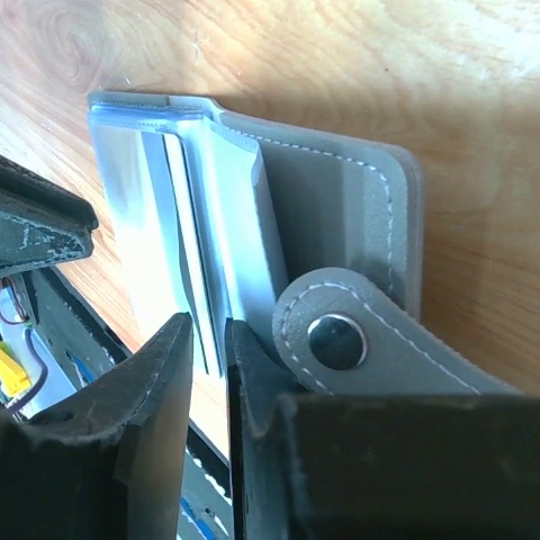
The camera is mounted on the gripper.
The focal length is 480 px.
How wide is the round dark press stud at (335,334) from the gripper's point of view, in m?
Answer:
0.011
